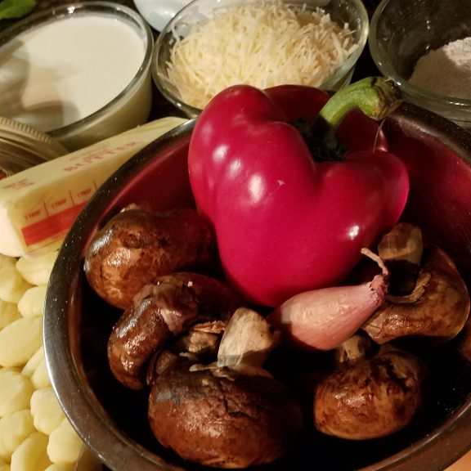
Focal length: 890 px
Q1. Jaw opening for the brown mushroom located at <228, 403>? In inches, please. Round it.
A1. 2

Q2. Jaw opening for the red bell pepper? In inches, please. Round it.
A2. 3

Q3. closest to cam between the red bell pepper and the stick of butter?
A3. red bell pepper

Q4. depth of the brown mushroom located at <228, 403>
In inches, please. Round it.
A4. 12

